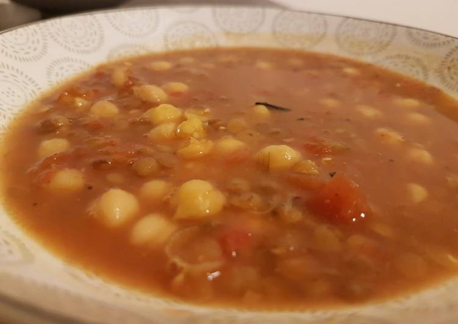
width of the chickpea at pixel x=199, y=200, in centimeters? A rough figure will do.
1 cm
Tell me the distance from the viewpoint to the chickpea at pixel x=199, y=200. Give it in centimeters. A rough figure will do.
19 cm
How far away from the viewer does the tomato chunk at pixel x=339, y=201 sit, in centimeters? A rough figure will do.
19 cm
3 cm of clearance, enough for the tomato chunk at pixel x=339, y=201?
yep
